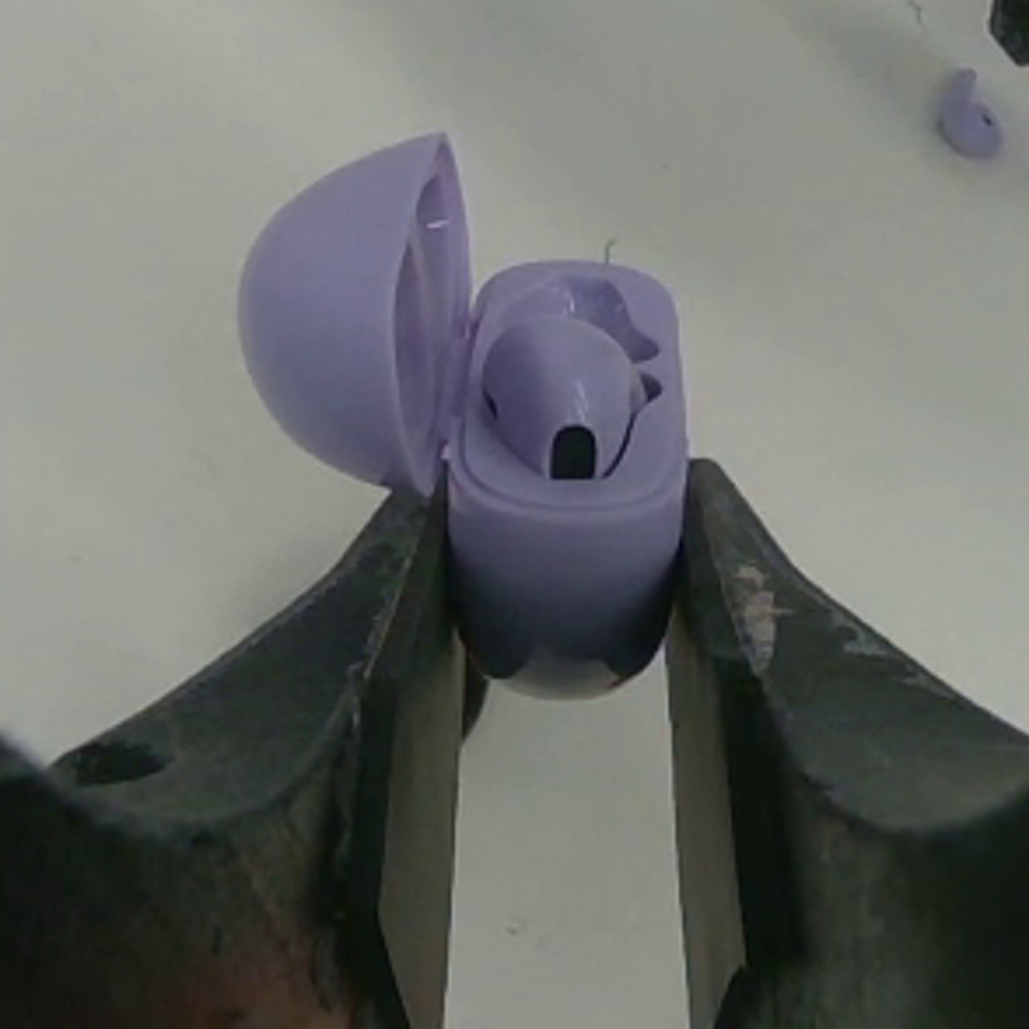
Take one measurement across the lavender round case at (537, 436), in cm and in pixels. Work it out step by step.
Physical span ≈ 4.6 cm
Edges: (324, 178), (666, 591)
Apparent span = √((666 - 324)² + (591 - 178)²) = 536 px
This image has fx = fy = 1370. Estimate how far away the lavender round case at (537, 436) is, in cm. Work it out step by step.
Depth = focal length · physical span / apparent span = 1370 · 4.6 / 536 = 11.8 cm
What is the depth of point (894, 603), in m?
0.33
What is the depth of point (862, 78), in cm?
42.1
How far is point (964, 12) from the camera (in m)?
0.44
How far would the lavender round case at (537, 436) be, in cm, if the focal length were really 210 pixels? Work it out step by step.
Depth = focal length · physical span / apparent span = 210 · 4.6 / 536 = 1.8 cm
